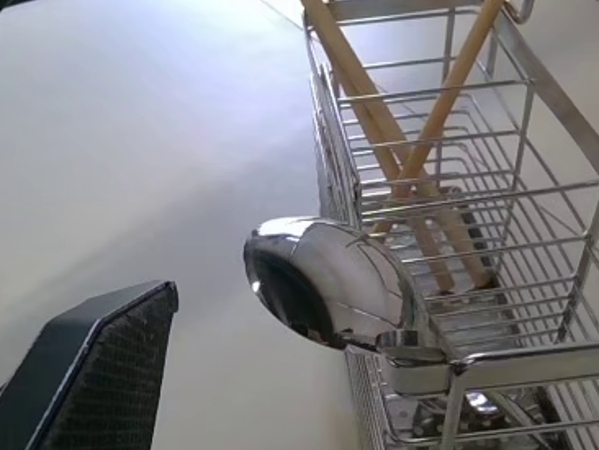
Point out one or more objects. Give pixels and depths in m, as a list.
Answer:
- polished spoon [328, 285]: 0.151 m

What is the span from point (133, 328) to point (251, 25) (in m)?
0.567

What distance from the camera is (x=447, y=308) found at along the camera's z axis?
319 mm

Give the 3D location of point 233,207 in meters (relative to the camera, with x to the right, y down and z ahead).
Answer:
(-0.042, -0.011, 0.416)

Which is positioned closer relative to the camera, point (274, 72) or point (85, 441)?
point (85, 441)

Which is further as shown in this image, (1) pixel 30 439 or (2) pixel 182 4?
(2) pixel 182 4

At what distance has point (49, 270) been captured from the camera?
1.265 ft

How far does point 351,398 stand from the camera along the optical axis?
11.81 inches

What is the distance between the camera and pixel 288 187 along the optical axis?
427 mm

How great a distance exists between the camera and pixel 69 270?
1.260 feet

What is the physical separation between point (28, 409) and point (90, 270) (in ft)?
1.096

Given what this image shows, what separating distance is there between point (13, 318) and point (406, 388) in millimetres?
287

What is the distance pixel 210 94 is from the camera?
52.7cm

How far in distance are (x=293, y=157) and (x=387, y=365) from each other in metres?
0.322

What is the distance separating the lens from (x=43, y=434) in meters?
0.060

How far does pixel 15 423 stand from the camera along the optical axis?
6.1 cm

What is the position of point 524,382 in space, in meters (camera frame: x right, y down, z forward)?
(0.051, 0.036, 0.143)
